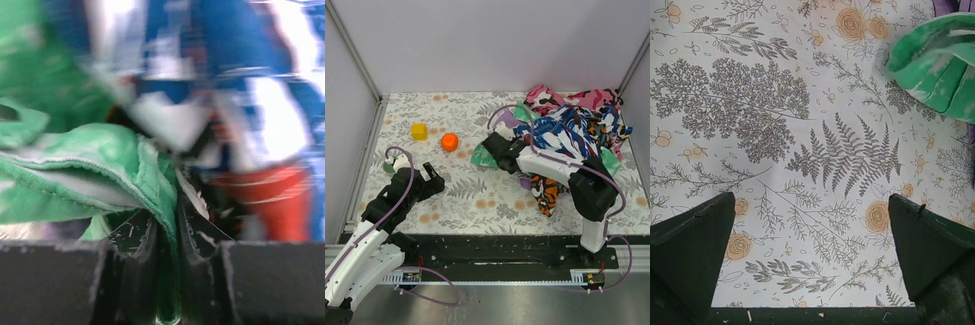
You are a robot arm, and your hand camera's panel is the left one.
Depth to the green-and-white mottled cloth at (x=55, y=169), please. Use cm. 10.8 cm.
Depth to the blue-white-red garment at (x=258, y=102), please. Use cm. 9.9 cm.
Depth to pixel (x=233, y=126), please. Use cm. 10.1 cm.
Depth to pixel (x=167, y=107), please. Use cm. 11.1 cm.
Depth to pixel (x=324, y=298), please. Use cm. 2.9 cm.
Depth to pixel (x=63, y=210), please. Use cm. 10.9 cm.
